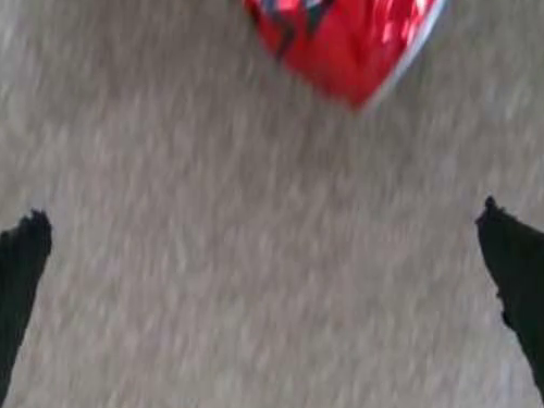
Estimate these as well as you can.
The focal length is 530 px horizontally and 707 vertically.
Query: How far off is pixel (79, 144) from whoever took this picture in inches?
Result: 6.4
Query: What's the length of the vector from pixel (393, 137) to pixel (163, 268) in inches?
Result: 3.6
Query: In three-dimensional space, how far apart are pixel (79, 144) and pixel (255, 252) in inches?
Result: 2.5
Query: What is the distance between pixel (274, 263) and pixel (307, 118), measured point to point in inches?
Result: 1.6
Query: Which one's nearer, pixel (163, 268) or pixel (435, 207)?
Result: pixel (163, 268)
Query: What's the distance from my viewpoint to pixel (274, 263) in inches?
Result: 7.4
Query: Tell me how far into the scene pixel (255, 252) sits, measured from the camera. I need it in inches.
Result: 7.3
